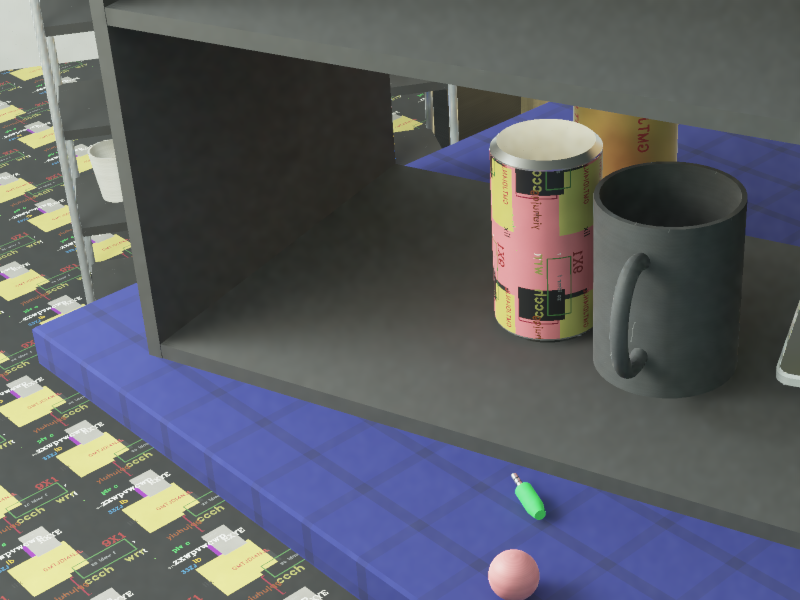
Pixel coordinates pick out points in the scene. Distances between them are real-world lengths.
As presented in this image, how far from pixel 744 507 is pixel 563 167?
21.6 centimetres

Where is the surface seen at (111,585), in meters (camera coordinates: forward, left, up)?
(1.783, 0.339, -0.335)

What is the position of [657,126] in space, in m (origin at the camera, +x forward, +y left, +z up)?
(0.941, -0.160, 0.107)

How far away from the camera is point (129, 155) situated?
88.3 centimetres

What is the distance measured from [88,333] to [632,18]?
0.418 m

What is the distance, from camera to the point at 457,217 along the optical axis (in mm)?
1072

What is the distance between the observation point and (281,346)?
0.938m

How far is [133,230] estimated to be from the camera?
911mm

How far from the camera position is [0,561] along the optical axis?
183.3cm

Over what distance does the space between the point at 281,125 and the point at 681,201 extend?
27.9 cm

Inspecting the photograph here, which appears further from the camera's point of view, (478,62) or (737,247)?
(737,247)

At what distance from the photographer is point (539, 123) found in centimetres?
90.5

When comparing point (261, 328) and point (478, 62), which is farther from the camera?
point (261, 328)

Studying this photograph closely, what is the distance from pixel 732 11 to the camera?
77.3 cm

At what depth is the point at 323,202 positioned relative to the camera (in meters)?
1.077

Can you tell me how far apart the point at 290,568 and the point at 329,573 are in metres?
1.003

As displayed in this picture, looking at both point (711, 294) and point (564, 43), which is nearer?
point (564, 43)
